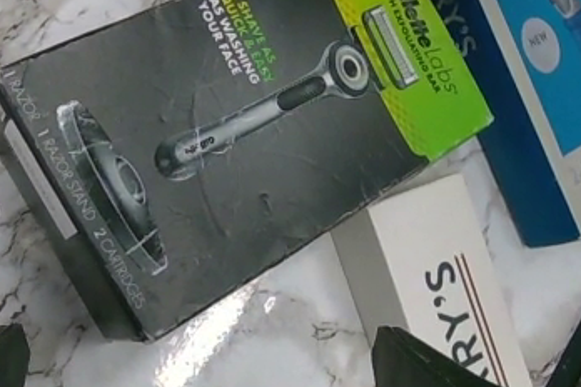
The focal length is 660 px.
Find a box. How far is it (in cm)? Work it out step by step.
Pixel: (194, 139)
Endpoints: (177, 0), (300, 248)
Size in pixels = √((300 - 177)² + (248 - 0)²) = 277 px
Real size ≈ 9.5 cm
Depth = focal length · real size / size in pixels = 660 · 9.5 / 277 = 22.6 cm
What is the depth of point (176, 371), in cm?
26.4
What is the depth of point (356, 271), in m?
0.293
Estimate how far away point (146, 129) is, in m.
0.212
